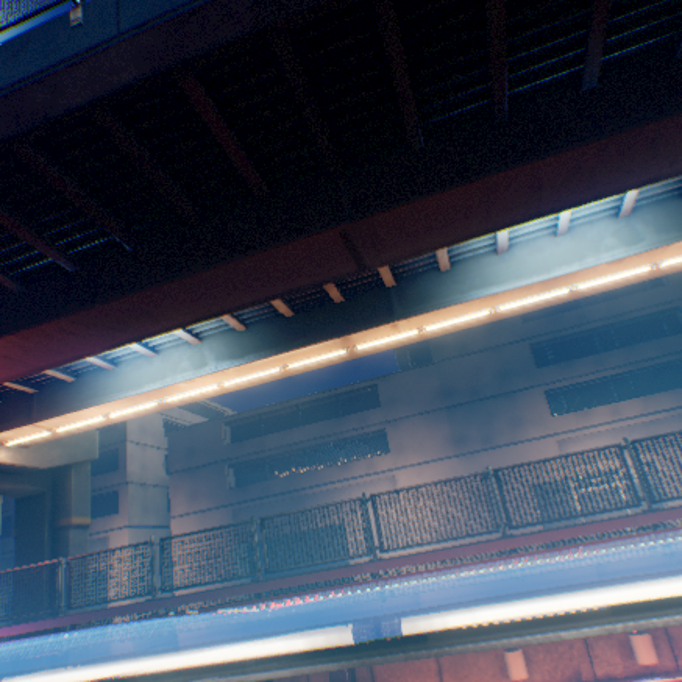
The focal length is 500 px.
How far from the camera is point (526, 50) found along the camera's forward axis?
9.66 m

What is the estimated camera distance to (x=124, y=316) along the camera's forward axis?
12814mm

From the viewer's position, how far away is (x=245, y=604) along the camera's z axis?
30.9ft

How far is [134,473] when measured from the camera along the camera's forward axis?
117 feet

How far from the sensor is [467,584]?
2.34m

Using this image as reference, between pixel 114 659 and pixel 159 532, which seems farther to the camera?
pixel 159 532

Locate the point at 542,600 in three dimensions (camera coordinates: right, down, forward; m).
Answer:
(0.88, 1.13, 2.06)

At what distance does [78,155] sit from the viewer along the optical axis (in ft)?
34.0

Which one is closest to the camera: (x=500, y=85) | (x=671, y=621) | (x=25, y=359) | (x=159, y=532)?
(x=671, y=621)

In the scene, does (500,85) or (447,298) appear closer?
(500,85)

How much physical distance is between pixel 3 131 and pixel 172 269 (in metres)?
3.85

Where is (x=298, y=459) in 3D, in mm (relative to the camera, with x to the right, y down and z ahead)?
(-2824, 8100, 33087)

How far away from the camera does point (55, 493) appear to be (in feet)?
75.7

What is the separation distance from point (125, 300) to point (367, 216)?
6096mm

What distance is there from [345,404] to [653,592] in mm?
31684

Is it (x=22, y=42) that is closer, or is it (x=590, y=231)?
(x=22, y=42)

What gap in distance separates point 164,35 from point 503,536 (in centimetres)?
1068

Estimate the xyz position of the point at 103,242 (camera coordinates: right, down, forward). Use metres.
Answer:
(-5.84, -2.35, 12.72)

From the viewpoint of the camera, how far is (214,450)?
112 feet

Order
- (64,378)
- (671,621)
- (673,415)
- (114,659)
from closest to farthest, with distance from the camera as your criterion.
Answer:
1. (671,621)
2. (114,659)
3. (64,378)
4. (673,415)

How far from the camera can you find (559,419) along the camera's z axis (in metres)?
28.1

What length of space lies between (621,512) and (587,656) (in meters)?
23.7

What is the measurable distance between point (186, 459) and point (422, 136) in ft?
96.4
